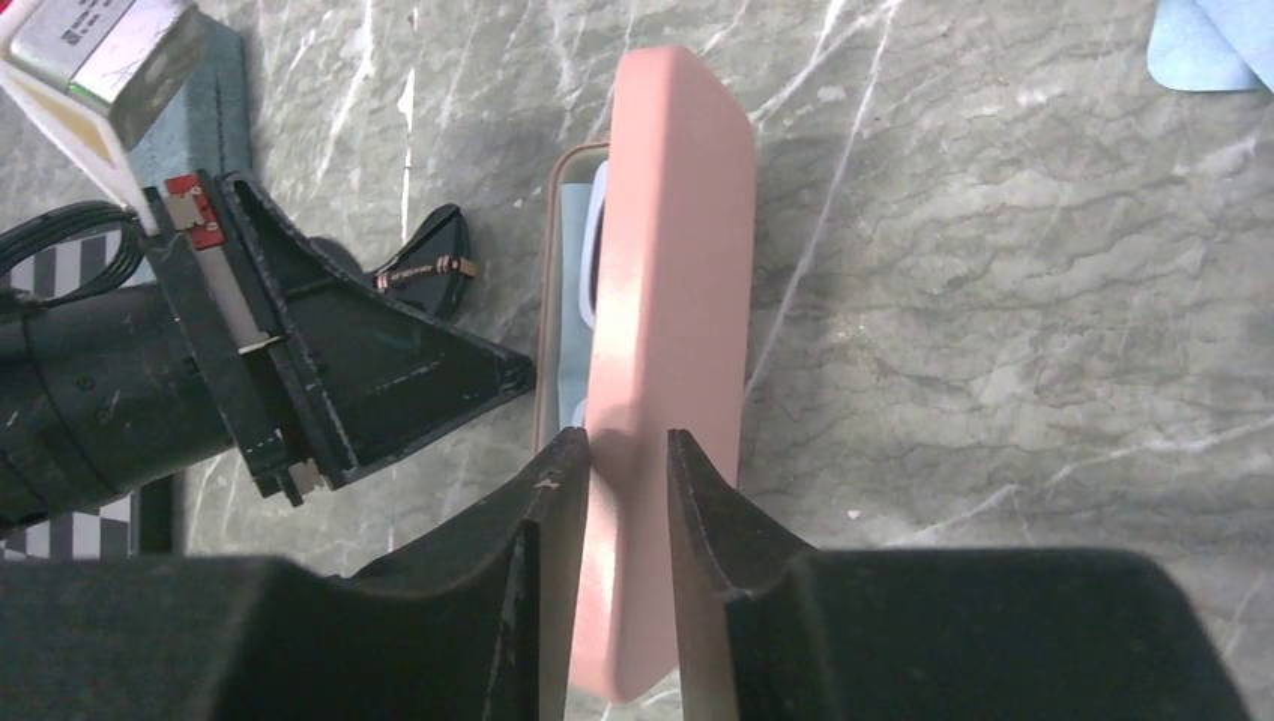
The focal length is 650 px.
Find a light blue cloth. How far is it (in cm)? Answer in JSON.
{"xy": [573, 353], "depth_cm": 25.2}
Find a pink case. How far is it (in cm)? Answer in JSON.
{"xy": [675, 262], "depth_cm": 15.8}
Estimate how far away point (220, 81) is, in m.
0.360
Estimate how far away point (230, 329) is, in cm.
18.0
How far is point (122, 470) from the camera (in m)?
0.184
